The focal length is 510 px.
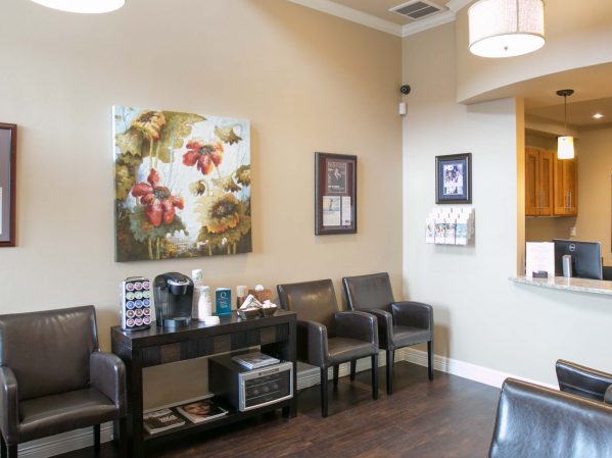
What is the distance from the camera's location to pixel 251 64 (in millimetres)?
4192

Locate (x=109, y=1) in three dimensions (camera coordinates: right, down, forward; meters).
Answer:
(-0.87, -1.02, 2.37)

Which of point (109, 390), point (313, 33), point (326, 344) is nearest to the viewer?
point (109, 390)

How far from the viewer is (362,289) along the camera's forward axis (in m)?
4.73

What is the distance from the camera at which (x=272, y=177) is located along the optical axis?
4.35m

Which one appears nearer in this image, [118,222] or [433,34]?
[118,222]

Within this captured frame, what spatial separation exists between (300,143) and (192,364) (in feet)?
6.65

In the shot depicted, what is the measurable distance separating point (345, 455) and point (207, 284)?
1616 millimetres

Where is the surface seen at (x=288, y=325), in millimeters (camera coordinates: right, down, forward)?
(-114, 720, 3829)

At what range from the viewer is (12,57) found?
325 cm

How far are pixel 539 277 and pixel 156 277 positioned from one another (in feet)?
9.84

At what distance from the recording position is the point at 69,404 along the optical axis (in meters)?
2.95

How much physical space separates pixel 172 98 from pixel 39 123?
875 mm

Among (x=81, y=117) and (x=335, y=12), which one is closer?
(x=81, y=117)

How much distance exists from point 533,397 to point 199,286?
255cm

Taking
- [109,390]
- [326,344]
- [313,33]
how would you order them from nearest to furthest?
[109,390] → [326,344] → [313,33]

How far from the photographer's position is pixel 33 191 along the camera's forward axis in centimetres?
333

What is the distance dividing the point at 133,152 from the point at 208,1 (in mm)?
1336

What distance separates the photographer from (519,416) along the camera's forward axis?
5.81ft

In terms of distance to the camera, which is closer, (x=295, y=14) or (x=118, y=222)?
(x=118, y=222)

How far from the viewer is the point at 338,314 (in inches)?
173

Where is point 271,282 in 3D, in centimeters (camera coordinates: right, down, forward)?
(-28, 45, 436)

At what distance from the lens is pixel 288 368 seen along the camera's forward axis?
3.75 m
